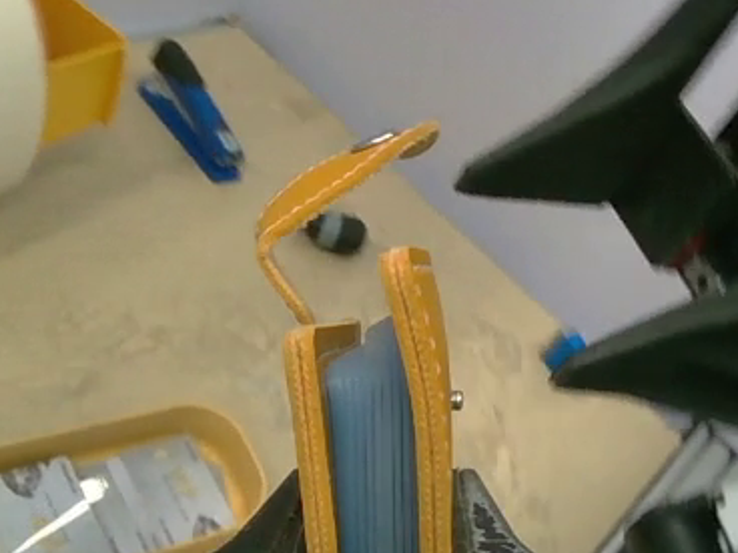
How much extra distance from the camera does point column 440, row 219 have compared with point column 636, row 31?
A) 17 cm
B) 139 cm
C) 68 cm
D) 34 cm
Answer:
A
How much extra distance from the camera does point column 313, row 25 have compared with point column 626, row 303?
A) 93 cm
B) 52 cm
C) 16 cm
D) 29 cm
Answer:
C
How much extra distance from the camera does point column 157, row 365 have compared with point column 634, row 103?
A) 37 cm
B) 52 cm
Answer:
A
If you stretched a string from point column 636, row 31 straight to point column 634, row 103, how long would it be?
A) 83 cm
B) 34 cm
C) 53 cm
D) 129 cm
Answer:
C
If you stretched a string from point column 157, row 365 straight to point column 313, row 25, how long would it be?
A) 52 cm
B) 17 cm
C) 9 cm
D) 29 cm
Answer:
A
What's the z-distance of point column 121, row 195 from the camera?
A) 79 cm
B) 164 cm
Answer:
A
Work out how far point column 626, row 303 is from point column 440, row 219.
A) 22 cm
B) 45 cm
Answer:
A
